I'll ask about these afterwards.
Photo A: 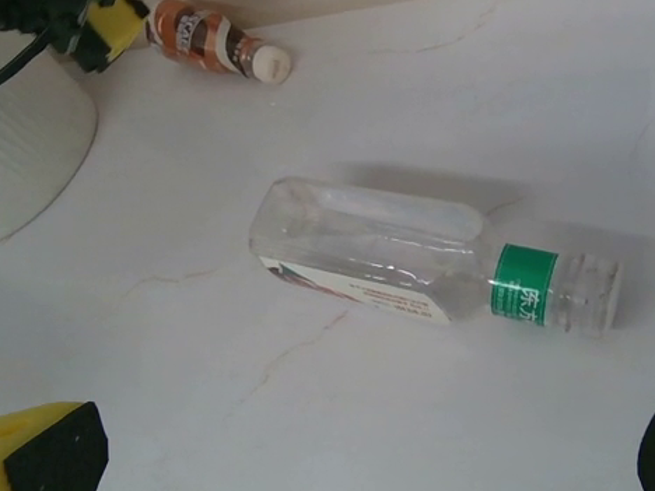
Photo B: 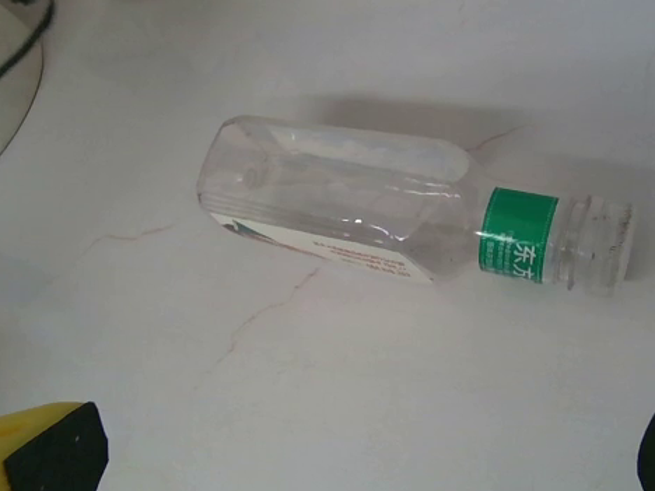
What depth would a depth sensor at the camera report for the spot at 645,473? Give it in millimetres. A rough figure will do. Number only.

91

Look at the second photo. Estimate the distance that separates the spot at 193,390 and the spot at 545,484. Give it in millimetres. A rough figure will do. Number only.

195

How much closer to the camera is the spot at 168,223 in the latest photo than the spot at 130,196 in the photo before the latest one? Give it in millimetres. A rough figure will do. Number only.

137

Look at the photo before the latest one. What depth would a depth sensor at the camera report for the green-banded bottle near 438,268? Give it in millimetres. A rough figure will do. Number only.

283

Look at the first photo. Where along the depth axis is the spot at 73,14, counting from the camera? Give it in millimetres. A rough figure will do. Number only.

338

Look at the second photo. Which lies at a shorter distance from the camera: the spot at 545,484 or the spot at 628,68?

spot at 545,484

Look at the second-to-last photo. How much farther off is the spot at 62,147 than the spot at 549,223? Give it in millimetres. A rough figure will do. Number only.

242

